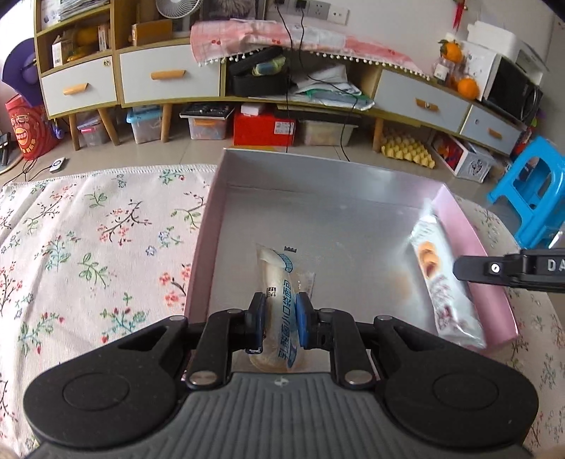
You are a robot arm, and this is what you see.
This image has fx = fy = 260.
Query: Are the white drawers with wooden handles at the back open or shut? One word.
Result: shut
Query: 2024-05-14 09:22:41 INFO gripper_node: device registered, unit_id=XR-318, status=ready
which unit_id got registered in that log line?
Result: It's XR-318
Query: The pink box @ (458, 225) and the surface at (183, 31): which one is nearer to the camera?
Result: Going with the pink box @ (458, 225).
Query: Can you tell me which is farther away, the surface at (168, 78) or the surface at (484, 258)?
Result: The surface at (168, 78).
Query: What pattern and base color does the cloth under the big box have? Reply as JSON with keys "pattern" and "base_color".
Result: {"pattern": "floral", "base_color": "white"}
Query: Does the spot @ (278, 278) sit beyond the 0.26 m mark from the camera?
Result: nope
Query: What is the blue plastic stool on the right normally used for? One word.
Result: sitting
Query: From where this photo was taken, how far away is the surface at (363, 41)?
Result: The camera is 0.717 m from the surface at (363, 41).
